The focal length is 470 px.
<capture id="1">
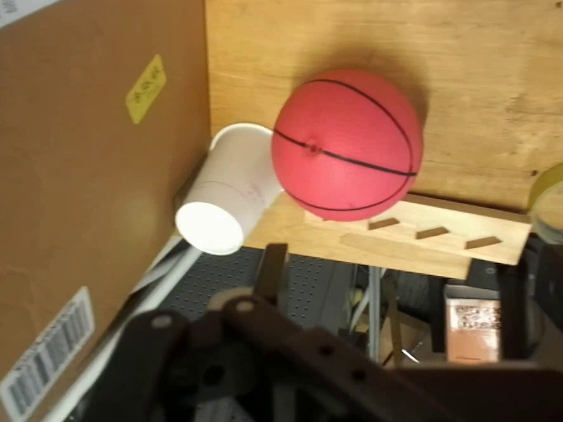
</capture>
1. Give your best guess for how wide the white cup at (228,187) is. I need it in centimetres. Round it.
7
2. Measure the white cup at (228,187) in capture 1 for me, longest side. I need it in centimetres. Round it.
13
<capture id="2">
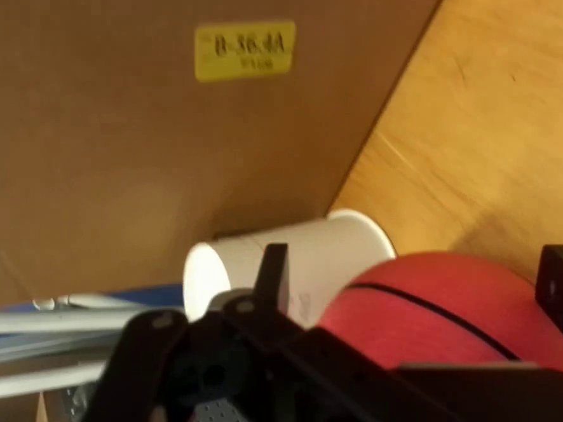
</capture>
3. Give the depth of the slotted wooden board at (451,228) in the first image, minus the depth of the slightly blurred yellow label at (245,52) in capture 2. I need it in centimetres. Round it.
24
